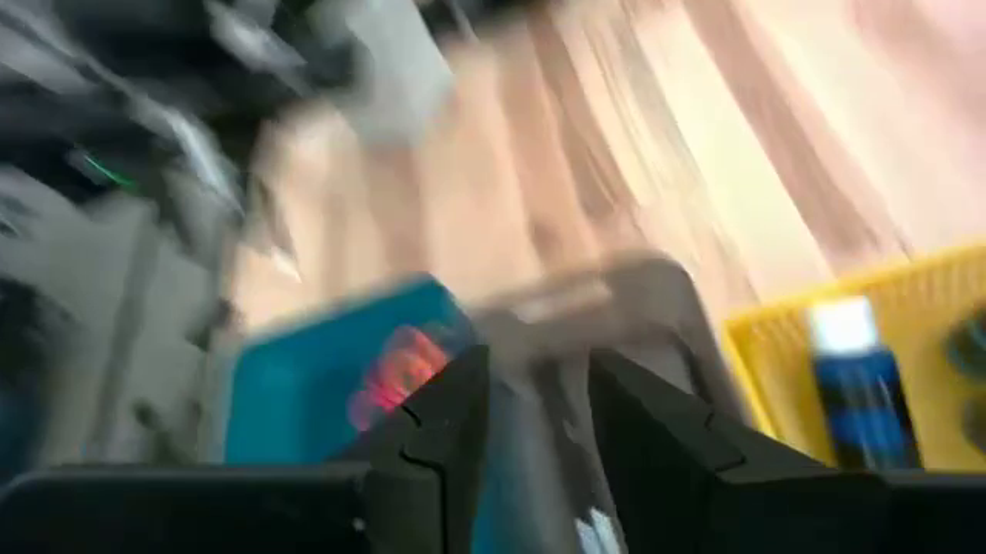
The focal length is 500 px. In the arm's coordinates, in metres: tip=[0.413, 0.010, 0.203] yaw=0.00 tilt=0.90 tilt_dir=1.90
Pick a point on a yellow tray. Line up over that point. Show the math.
Yellow tray: at (926, 293)
Spot straight below the gripper: (653, 473)
Error right in the image ≈ 0.145 m
Error up in the image ≈ 0.073 m
Image right, in the arm's axes = (cos(yaw), sin(yaw)) = (cos(0.00), sin(0.00)) = (1.000, 0.000)
Image up, in the arm's axes = (-sin(yaw), cos(yaw)) = (0.000, 1.000)
Move = error right × image right + error up × image up = 0.145 × (1.000, 0.000) + 0.073 × (0.000, 1.000) = (0.145, 0.073) m
Goal = tip + move = (0.413, 0.010) + (0.145, 0.073) = (0.558, 0.083) m
Length of the move = √(0.145² + 0.073²) = 0.162 m
Lined up already (within 0.02 m)? 0.162 ≥ 0.02, so no
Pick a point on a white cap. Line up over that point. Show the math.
White cap: at (840, 317)
Spot straight below the gripper: (653, 473)
Error right in the image ≈ 0.099 m
Error up in the image ≈ 0.057 m
Image right, in the arm's axes = (cos(yaw), sin(yaw)) = (cos(0.00), sin(0.00)) = (1.000, 0.000)
Image up, in the arm's axes = (-sin(yaw), cos(yaw)) = (0.000, 1.000)
Move = error right × image right + error up × image up = 0.099 × (1.000, 0.000) + 0.057 × (0.000, 1.000) = (0.099, 0.057) m
Goal = tip + move = (0.413, 0.010) + (0.099, 0.057) = (0.512, 0.067) m
Length of the move = √(0.099² + 0.057²) = 0.114 m
Lined up already (within 0.02 m)? 0.114 ≥ 0.02, so no
